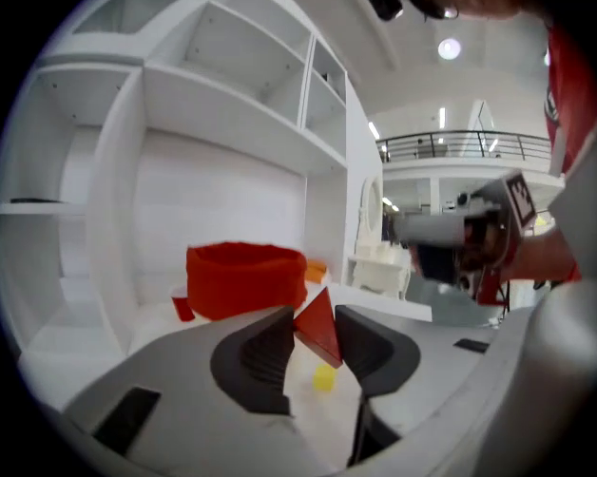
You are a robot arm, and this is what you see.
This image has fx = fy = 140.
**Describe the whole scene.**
A gripper with dark fingertips holds a small red triangular piece in front of a white shelving unit. A larger orange-red object with an open, basket-like shape sits on the white surface ahead, with a few smaller coloured items nearby. To the right is a bright, high-ceilinged indoor space with a white vanity-like table, an upper level and a blurry second device.

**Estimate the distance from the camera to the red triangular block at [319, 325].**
about 97 millimetres

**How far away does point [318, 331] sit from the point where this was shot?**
about 94 millimetres

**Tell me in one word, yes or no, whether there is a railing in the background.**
Yes

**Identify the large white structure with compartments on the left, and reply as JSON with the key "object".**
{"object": "shelving unit"}

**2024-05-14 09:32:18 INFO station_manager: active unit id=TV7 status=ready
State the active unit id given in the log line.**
The active unit id is TV7.

